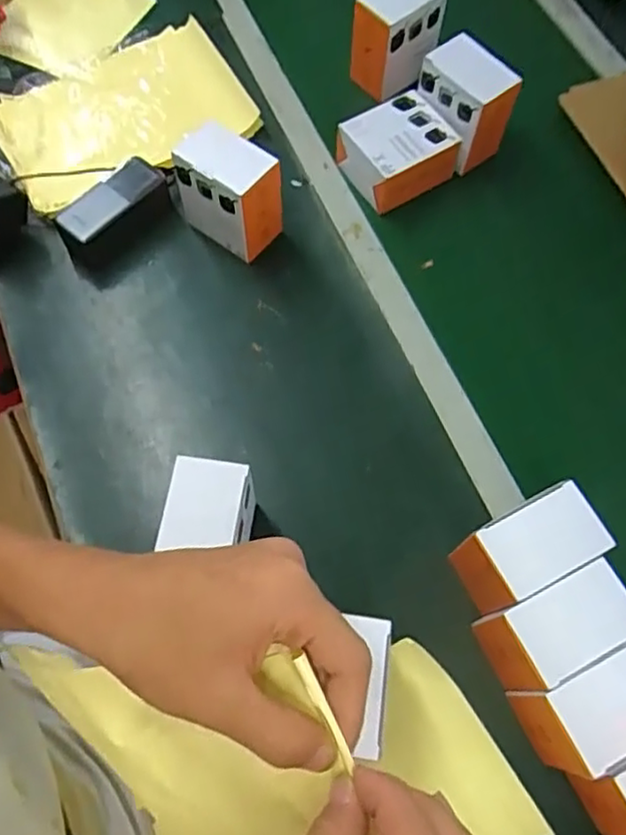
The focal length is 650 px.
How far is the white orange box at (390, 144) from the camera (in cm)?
78.8
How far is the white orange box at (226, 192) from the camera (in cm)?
72.2
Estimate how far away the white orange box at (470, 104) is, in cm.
77.1
